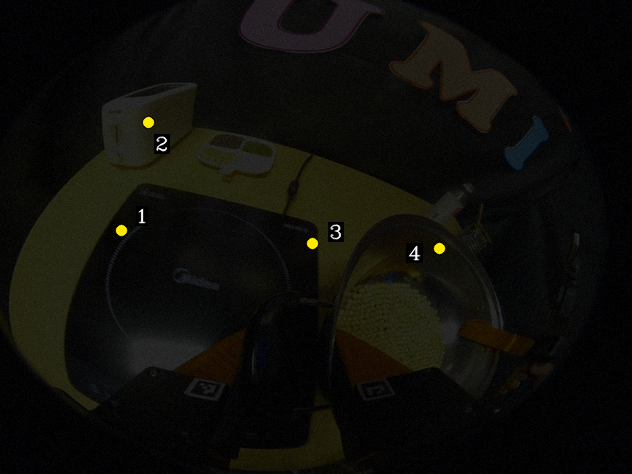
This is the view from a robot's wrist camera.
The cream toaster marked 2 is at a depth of 0.21 m.
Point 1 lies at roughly 0.16 m from the camera.
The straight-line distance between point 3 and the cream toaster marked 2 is 0.36 m.
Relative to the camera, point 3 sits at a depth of 0.26 m.
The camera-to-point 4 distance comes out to 0.21 m.
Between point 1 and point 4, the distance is 0.36 m.
